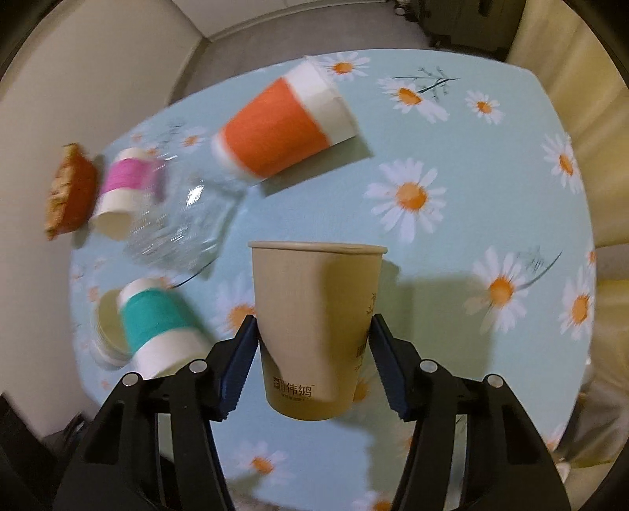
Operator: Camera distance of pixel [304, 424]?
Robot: About 0.168 m.
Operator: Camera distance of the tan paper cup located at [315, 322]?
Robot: About 0.094 m.
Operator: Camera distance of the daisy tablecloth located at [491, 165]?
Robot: About 0.142 m.
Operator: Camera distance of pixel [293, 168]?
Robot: About 0.187 m.
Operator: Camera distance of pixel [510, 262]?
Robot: About 0.135 m.
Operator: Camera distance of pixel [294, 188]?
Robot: About 0.185 m.
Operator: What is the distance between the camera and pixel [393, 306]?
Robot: About 0.159 m.
